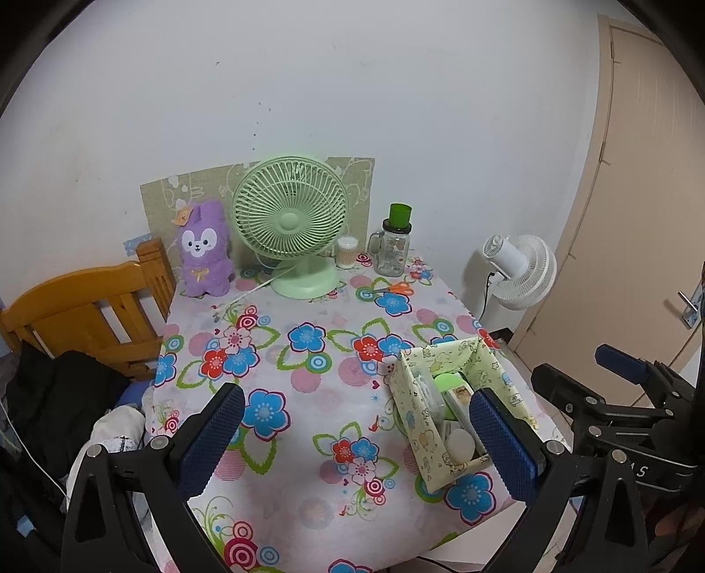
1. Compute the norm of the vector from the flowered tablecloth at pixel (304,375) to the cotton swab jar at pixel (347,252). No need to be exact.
roughly 36 centimetres
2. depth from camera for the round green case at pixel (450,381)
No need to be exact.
roughly 44 centimetres
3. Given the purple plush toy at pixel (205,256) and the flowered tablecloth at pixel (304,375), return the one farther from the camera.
the purple plush toy
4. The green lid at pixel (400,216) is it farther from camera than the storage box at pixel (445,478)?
yes
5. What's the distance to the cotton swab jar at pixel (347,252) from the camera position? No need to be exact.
roughly 70 centimetres
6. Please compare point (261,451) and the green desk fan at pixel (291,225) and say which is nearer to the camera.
point (261,451)
